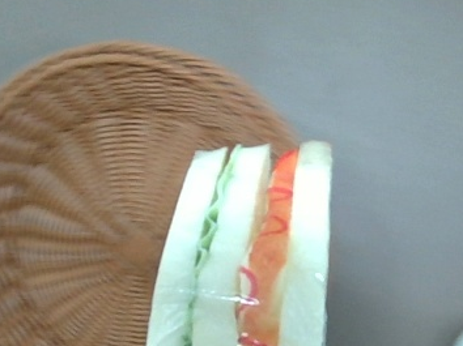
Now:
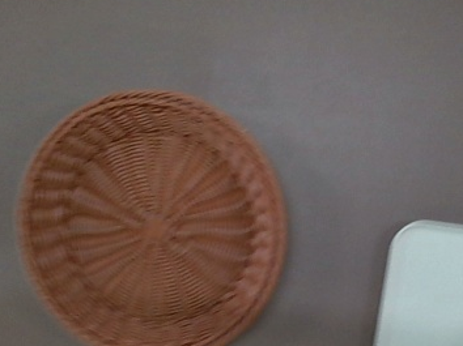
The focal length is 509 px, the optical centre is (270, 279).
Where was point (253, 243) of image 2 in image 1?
hidden
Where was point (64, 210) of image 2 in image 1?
[15, 193]
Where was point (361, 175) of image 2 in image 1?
[443, 241]
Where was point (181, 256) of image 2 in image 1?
hidden
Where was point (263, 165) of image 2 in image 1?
hidden
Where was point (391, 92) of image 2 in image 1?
out of view
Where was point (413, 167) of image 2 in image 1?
out of view
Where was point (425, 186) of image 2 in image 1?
out of view
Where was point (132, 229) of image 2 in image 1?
[106, 240]
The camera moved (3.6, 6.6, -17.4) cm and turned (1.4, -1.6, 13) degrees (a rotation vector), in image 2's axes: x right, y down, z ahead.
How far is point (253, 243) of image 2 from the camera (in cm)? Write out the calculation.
Same point in image 1: hidden, so can't triangulate
Estimated depth ≈ 57.2 cm
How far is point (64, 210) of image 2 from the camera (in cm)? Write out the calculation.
Same point in image 1: (15, 193)
Lens distortion: small
Corrected for the turn = (15, 193) rotated by (-1.4, 1.6, -13) degrees = (22, 264)
Disparity in y = 264 − 210 = 54 px
Pixels from centre = 264 − 279 = -15 px
Depth = (focal length × move down − pixels from centre × move ahead) ÷ disparity = (509 × 6.6 − (-15) × (-17.4)) ÷ 54 = (3359.4 − 261) ÷ 54 = 3098.4 ÷ 54 = 57.4 cm
